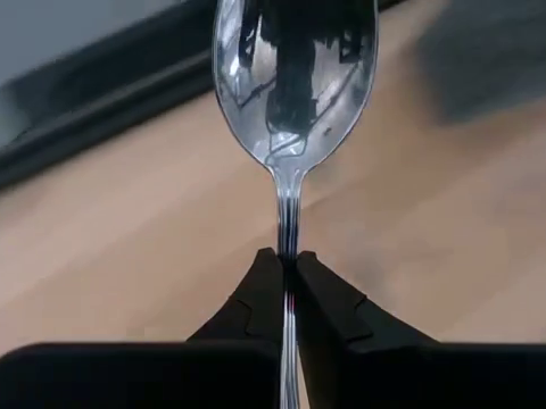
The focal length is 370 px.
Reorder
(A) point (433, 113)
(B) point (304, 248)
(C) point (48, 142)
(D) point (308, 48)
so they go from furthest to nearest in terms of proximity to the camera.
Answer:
(A) point (433, 113) > (B) point (304, 248) > (C) point (48, 142) > (D) point (308, 48)

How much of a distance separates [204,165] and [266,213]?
5.6cm

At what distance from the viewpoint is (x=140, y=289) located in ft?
0.785

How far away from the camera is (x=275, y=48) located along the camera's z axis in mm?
93

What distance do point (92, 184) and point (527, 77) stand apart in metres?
0.373

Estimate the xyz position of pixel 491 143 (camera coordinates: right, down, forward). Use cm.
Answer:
(18.5, -5.1, 31.9)

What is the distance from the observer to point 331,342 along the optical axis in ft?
0.225

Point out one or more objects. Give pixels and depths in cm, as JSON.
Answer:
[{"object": "spoon", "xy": [290, 78], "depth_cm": 9.4}]

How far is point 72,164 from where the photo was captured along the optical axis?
24.1cm

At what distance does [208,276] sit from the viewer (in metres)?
0.250

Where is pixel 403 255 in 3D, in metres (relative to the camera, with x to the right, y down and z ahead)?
(0.099, 0.039, 0.285)

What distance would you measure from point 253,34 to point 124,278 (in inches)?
7.71

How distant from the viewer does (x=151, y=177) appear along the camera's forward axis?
0.252 metres

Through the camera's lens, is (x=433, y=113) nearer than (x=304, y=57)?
No

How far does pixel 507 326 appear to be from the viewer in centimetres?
29.5

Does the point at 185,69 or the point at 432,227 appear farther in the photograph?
the point at 432,227

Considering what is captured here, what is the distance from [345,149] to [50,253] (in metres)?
0.221

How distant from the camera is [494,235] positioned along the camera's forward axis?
305mm
